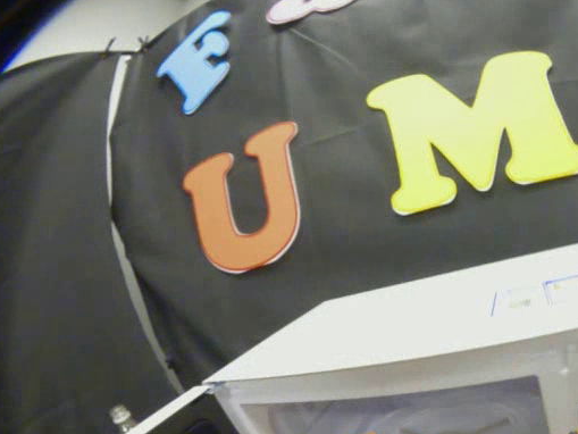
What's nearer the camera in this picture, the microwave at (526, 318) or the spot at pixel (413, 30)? The microwave at (526, 318) is closer.
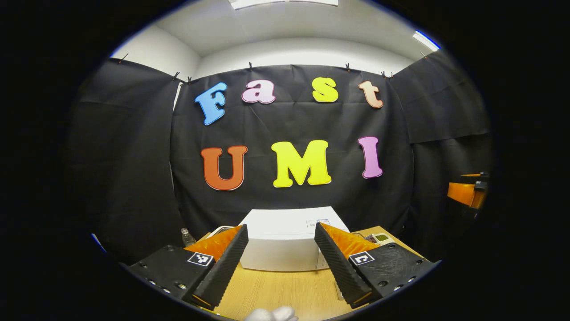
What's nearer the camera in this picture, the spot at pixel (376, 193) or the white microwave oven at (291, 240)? The white microwave oven at (291, 240) is closer.
